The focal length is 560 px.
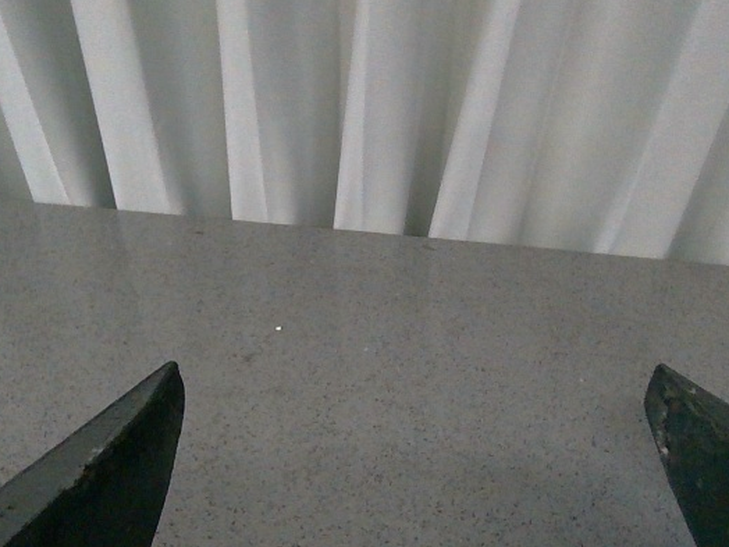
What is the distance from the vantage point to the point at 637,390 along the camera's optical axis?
471 mm

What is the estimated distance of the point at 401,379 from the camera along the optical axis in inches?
18.79

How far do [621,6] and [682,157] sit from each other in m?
0.170

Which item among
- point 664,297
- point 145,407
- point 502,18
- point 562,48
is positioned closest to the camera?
point 145,407

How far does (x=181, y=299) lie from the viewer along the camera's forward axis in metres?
0.569

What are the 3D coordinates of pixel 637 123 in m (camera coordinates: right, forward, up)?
(0.284, 0.575, 0.156)

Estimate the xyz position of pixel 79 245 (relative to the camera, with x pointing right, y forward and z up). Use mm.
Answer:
(-343, 662, 33)

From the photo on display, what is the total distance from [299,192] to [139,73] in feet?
0.735

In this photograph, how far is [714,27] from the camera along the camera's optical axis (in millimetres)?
501

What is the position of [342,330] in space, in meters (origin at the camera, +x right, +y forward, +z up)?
(-0.021, 0.532, -0.054)

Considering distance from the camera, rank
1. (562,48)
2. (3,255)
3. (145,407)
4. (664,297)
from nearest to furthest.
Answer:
1. (145,407)
2. (562,48)
3. (664,297)
4. (3,255)

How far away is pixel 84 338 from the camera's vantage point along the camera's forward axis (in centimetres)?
51.0

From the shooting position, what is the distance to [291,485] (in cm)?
38.4

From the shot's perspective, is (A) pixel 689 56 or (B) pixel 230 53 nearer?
(A) pixel 689 56

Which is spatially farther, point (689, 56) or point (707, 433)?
point (689, 56)

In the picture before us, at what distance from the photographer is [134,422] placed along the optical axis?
0.080m

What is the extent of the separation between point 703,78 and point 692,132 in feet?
0.179

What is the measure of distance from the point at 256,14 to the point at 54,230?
37.8 centimetres

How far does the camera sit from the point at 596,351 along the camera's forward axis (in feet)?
1.689

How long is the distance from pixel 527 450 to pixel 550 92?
0.362 m

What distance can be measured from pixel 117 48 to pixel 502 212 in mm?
469

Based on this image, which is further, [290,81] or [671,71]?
[290,81]

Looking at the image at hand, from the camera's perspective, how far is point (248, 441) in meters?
0.414
